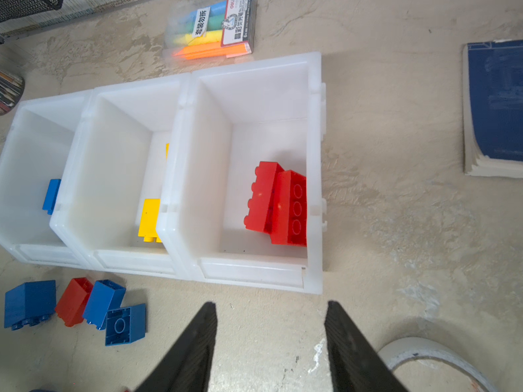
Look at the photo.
Query: Placing a thin print of this photo face down on a lightbox and looking down through the paper, which side would the red lego @ (70, 308) appear on: left or right?
Result: right
Query: If a plan requires the red lego @ (70, 308) to be right of the gripper in the camera view, is that requirement met?
Result: no
